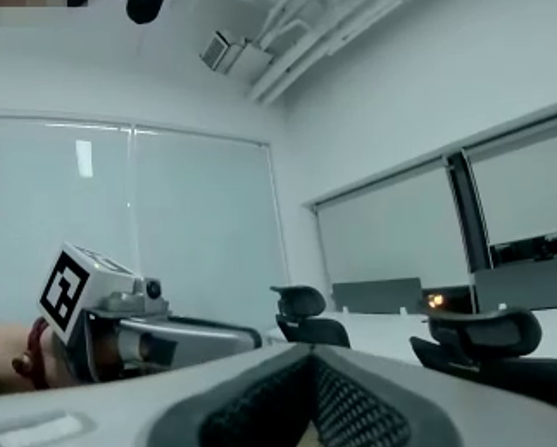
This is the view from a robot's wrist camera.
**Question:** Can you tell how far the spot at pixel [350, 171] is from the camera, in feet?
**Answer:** The z-distance from the camera to the spot at pixel [350, 171] is 6 ft.

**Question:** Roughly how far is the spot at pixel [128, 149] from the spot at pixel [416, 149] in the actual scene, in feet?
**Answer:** The actual distance between the spot at pixel [128, 149] and the spot at pixel [416, 149] is close to 6 ft.

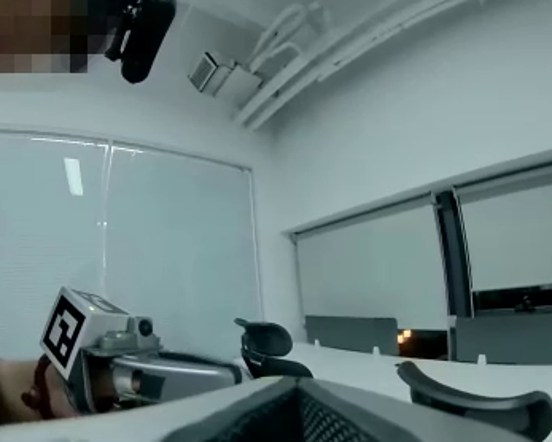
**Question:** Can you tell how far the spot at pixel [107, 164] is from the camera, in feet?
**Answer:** The z-distance from the camera to the spot at pixel [107, 164] is 5 ft.

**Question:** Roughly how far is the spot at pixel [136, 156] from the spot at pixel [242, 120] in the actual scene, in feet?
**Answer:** The actual distance between the spot at pixel [136, 156] and the spot at pixel [242, 120] is close to 3 ft.

